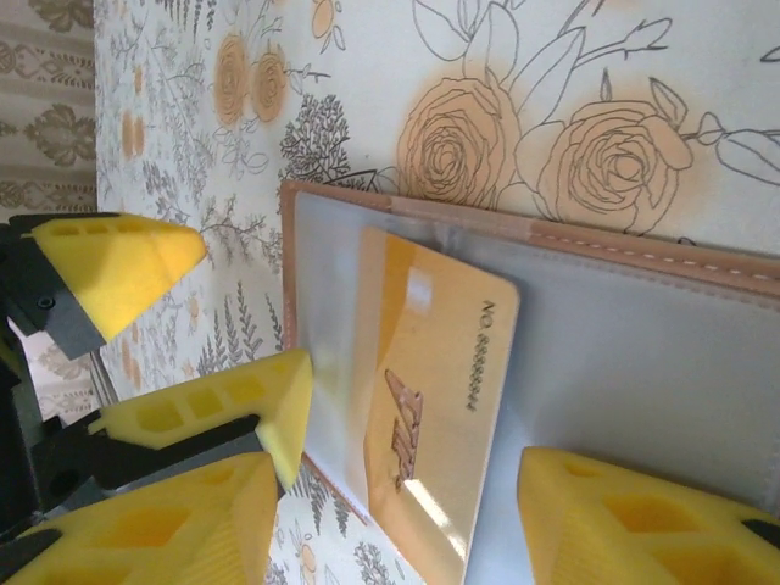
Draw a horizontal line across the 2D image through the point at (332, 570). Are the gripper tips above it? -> Yes.
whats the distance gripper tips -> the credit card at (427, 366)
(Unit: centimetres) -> Around 3.1 centimetres.
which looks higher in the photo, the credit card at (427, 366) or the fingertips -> The credit card at (427, 366).
